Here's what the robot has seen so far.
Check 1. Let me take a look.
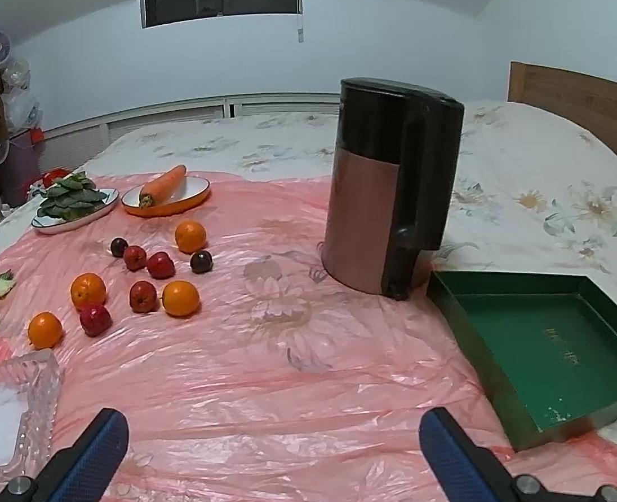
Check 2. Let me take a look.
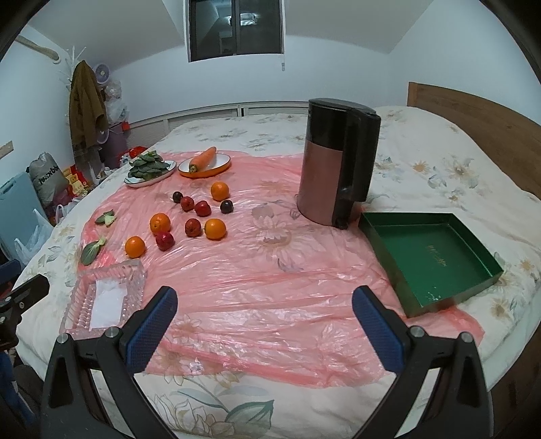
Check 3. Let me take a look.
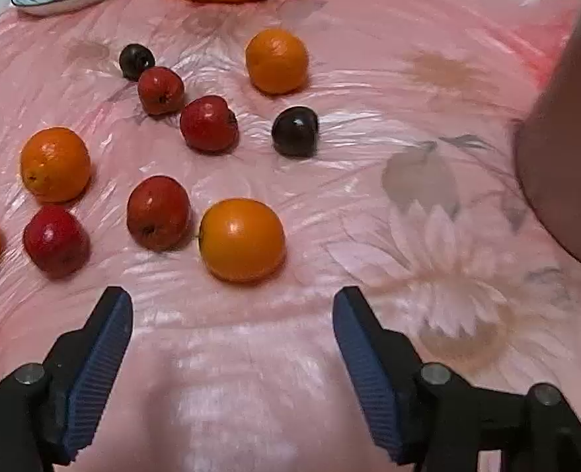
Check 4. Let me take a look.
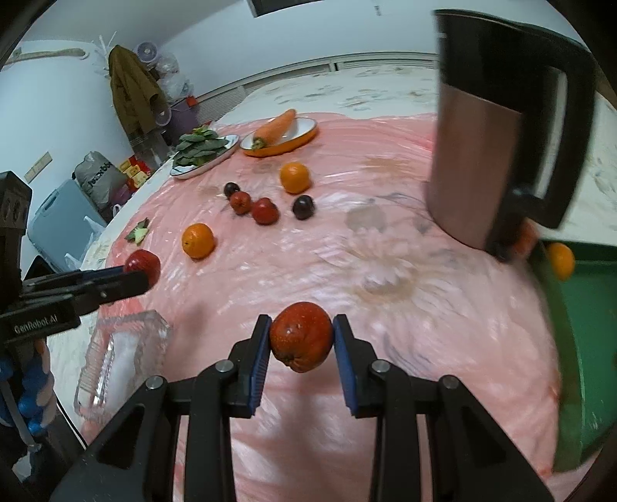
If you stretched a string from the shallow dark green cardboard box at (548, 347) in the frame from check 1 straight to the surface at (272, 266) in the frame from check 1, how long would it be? 34 cm
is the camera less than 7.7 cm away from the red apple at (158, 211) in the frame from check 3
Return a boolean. false
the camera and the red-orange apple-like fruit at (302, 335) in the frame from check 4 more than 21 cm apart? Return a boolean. false
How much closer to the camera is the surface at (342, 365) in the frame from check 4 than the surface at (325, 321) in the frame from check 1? 24 cm
